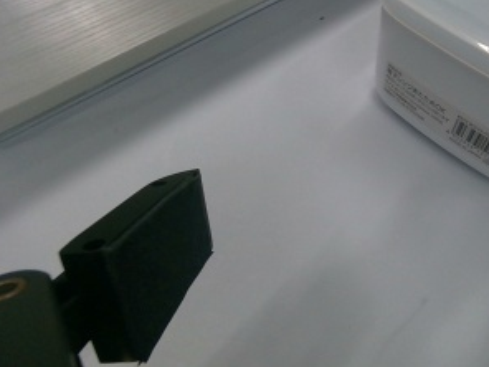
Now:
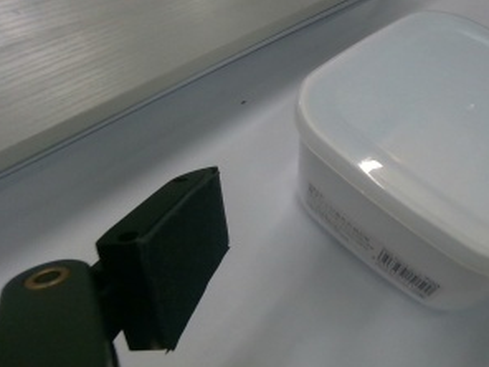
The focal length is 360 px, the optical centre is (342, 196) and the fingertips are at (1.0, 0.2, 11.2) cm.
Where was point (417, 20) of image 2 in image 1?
out of view
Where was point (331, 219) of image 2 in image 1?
[407, 98]
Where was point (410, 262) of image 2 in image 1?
[484, 121]
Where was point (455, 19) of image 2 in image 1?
out of view
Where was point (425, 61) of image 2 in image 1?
out of view
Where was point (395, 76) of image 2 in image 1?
out of view
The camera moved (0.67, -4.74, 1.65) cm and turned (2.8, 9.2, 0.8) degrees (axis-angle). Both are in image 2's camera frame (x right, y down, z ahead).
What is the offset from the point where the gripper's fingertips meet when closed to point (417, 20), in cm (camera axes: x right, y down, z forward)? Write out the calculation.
Match in image 1: out of view, so can't triangulate
Estimated depth: about 17.1 cm
Right of the camera = (x - centre x) * depth / focal length = (417 - 342) * 17.1 / 360 = 3.6 cm
Down from the camera = (y - centre y) * depth / focal length = (20 - 196) * 17.1 / 360 = -8.4 cm
Offset = (right, down, depth) - fingertips = (3.6, -8.4, 17.1) - (1.0, 0.2, 11.2) = (2.6, -8.6, 5.9) cm
Between the fingers? no
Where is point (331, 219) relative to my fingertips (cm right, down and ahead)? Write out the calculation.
Match in image 1: (407, 98)
Lens distortion: small
Corrected for the turn = (407, 98) rotated by (-2.8, -9.2, -0.8) degrees = (347, 118)
Disparity in y = 118 - 219 = -101 px
Pixels from centre = 118 - 196 = -78 px
Depth = (focal length * move down - pixels from centre * move ahead) / disparity = (360 * (-4.74) - (-78) * 1.65) / (-101) = (-1706.4 - (-128.7)) / (-101) = -1577.7 / (-101) = 15.6 cm
Right of the camera = (x - centre x) * depth / focal length = (331 - 342) * 15.6 / 360 = -0.5 cm
Down from the camera = (y - centre y) * depth / focal length = (219 - 196) * 15.6 / 360 = 1.0 cm
Offset = (right, down, depth) - fingertips = (-0.5, 1.0, 15.6) - (1.0, 0.2, 11.2) = (-1.5, 0.8, 4.4) cm
Between the fingers? no
